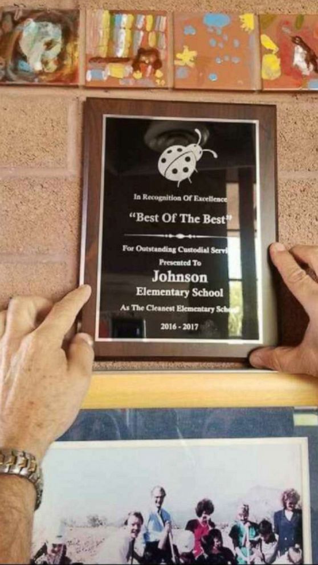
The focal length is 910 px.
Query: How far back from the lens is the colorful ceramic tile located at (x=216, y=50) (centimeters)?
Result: 109.2 cm.
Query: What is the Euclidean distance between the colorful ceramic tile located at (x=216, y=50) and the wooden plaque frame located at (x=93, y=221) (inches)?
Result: Straight line: 10.1 in.
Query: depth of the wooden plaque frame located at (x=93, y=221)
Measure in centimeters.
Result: Roughly 105.8 cm from the viewpoint.
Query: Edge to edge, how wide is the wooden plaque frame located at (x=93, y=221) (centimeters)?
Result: Maybe 22.9 cm.
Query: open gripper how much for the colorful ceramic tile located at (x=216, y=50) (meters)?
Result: About 0.102 m.
